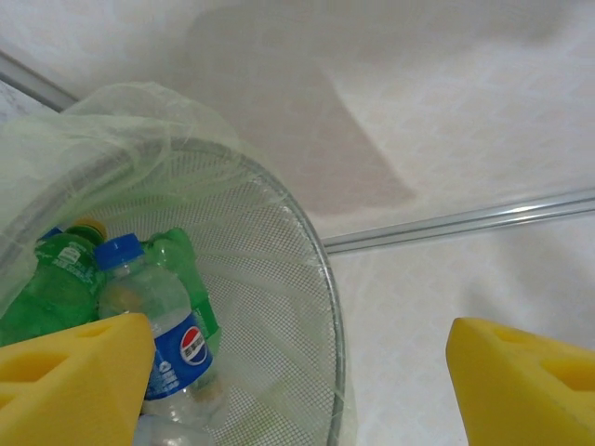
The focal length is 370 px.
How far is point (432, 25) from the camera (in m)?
0.329
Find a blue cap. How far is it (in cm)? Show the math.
Position in the image: (121, 250)
Opposite edges: (97, 259), (139, 242)
Apparent span = √((139 - 97)² + (259 - 242)²) = 45 px
Actual span ≈ 2.9 cm
Depth = focal length × actual span / apparent span = 370 × 2.9 / 45 = 23.8 cm
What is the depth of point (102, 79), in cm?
42.5
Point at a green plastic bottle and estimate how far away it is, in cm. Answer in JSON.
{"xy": [168, 250], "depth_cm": 30.7}
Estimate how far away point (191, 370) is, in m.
0.252
